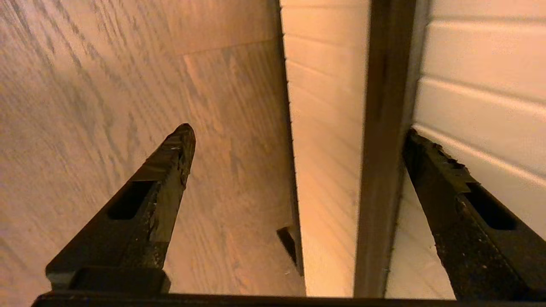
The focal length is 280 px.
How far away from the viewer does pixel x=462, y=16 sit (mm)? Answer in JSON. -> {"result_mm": 90}
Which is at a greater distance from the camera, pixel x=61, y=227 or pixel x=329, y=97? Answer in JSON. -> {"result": "pixel x=61, y=227"}
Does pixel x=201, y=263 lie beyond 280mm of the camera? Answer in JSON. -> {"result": true}
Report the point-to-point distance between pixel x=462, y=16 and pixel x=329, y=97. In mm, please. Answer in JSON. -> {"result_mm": 105}
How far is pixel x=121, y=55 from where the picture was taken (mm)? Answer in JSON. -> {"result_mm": 292}
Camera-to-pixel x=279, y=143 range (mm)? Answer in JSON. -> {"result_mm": 419}
